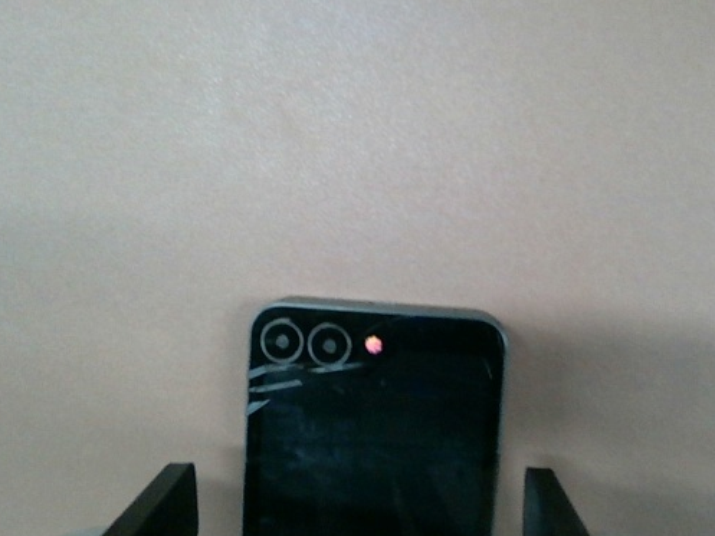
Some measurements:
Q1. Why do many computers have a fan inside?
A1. The fan moves air through the computer to keep its parts from overheating.

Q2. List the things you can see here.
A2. Black phone, two gripper fingers, pale beige surface

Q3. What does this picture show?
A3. It shows a glossy black phone on a pale beige surface, between the two dark fingers of a gripper.

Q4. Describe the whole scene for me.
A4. A black phone with two ringed camera lenses lies on a plain, pale beige surface, with its lower end out of frame. Light reflects off its glossy face, and a small pinkish light shows beside the lenses. The dark tips of two gripper fingers are visible at the bottom, one on each side of the phone.

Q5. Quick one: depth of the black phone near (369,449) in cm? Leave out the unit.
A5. 15.8

